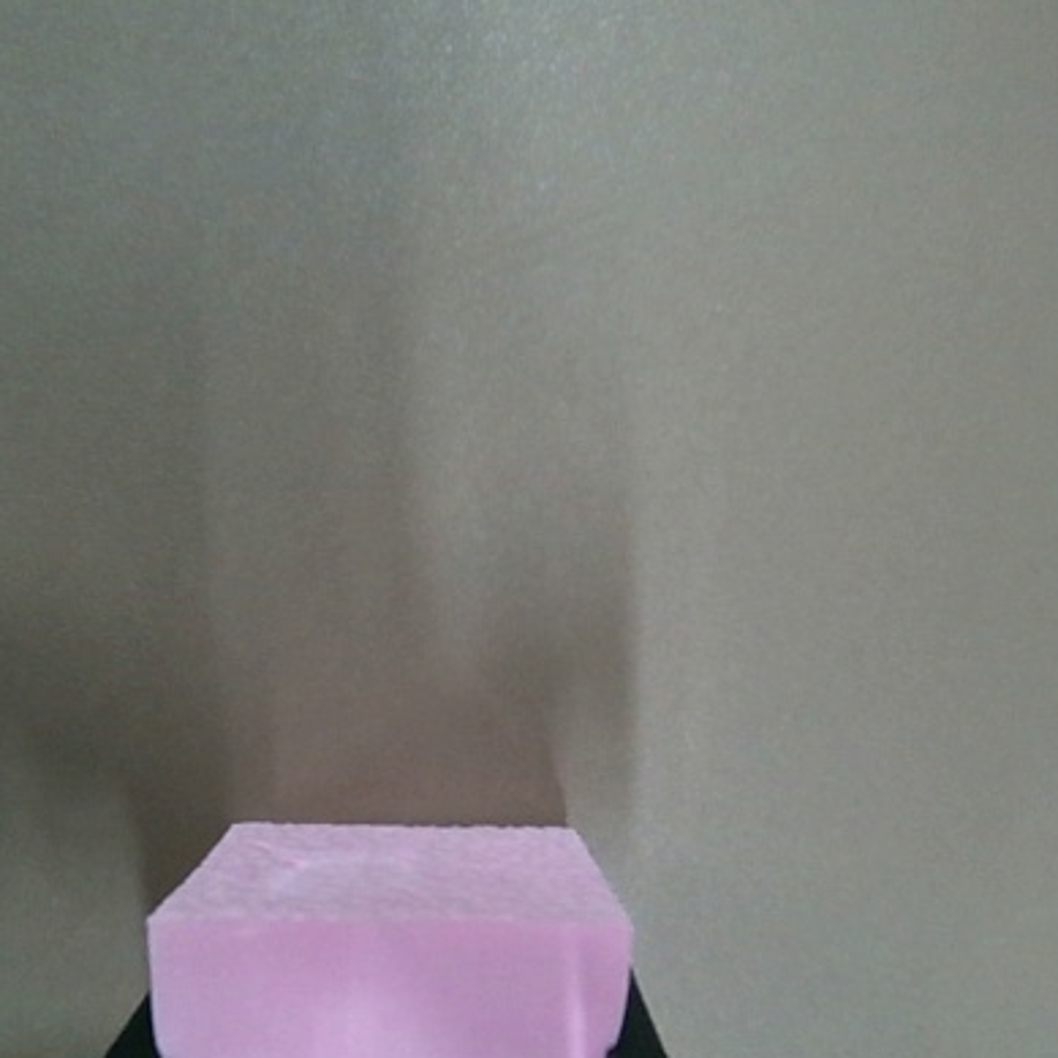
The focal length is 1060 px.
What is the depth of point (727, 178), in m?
0.173
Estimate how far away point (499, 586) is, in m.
0.178
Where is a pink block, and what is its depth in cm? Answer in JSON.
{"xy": [387, 999], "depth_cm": 12.7}
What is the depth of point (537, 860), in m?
0.159
